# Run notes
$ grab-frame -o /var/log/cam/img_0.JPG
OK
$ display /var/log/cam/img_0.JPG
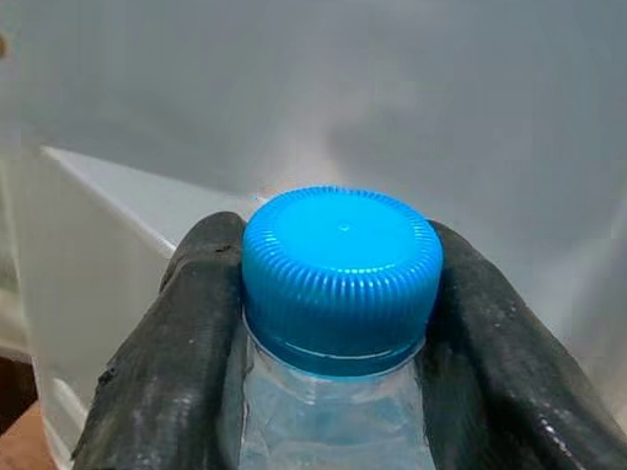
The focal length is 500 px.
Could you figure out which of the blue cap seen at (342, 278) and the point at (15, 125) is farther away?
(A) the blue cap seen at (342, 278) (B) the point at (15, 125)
(B) the point at (15, 125)
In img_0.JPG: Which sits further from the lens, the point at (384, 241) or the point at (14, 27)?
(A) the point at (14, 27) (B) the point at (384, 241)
(A) the point at (14, 27)
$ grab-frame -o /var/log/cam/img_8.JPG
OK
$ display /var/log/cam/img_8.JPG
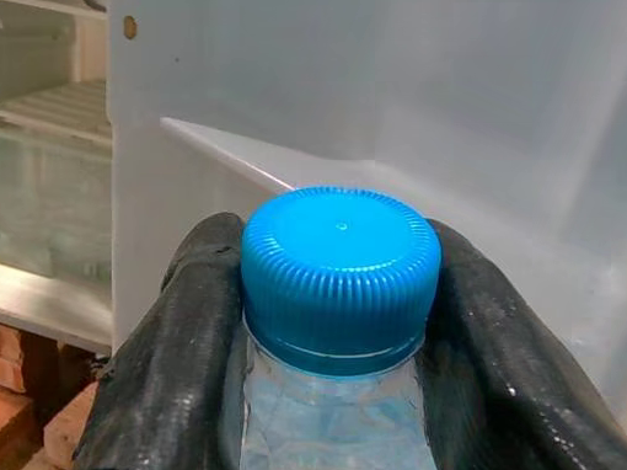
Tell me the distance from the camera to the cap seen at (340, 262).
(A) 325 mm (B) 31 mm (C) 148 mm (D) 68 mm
(D) 68 mm
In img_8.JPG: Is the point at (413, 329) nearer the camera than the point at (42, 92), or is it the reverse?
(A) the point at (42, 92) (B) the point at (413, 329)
(B) the point at (413, 329)
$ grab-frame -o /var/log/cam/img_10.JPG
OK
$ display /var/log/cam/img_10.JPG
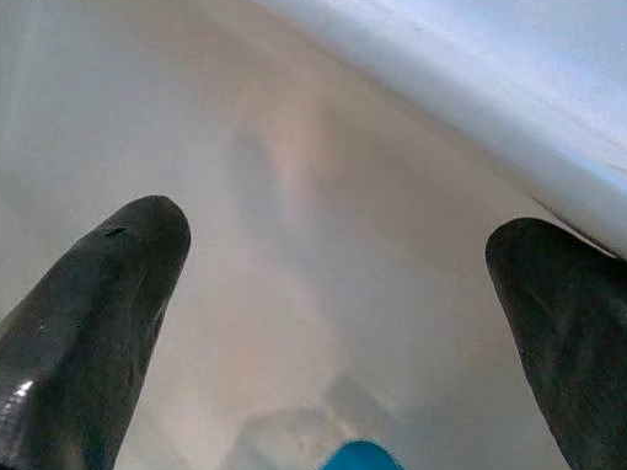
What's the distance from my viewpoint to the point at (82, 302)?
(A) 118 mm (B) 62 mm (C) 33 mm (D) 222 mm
(B) 62 mm
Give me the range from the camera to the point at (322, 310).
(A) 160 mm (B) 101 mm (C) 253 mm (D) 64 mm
(A) 160 mm
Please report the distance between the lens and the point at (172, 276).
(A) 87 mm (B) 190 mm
(A) 87 mm
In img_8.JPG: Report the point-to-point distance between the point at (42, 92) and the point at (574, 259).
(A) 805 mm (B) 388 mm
(A) 805 mm
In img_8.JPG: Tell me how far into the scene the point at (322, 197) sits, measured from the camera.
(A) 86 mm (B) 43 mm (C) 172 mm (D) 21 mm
(A) 86 mm
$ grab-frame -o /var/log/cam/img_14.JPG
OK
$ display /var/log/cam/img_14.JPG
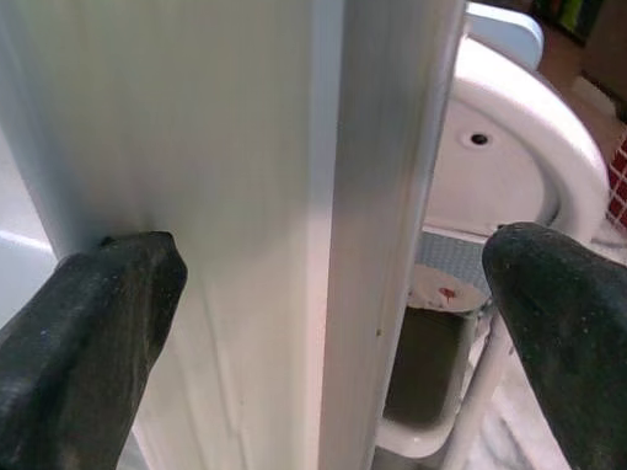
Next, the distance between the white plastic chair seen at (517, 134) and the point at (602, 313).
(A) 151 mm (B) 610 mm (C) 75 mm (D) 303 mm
(A) 151 mm
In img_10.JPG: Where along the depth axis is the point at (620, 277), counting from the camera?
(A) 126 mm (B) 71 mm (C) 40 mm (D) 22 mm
(B) 71 mm
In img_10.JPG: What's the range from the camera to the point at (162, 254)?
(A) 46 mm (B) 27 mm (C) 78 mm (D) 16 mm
(C) 78 mm
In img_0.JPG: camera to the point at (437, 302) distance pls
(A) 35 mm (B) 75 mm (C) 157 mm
(B) 75 mm
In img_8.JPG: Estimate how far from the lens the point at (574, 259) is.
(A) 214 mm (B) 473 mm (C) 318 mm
(A) 214 mm
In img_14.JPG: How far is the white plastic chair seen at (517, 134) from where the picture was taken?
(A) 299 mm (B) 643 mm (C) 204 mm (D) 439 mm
(C) 204 mm
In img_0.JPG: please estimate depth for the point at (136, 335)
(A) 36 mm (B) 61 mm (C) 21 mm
(B) 61 mm
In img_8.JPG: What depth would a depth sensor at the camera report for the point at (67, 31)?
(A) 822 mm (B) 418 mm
(A) 822 mm
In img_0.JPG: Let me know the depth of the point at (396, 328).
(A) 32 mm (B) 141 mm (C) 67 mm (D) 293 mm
(C) 67 mm
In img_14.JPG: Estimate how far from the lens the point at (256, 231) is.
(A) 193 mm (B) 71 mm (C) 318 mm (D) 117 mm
(D) 117 mm
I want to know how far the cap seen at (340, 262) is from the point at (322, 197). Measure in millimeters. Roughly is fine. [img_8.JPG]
21 mm
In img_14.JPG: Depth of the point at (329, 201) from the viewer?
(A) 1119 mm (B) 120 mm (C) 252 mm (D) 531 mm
(B) 120 mm
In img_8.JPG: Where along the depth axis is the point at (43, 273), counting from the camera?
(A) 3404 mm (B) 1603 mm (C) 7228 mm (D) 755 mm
(D) 755 mm
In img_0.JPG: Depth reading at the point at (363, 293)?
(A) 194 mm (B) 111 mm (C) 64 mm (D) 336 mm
(C) 64 mm
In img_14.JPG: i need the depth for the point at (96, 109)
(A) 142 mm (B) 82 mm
(B) 82 mm
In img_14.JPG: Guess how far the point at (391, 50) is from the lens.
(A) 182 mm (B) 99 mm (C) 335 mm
(B) 99 mm
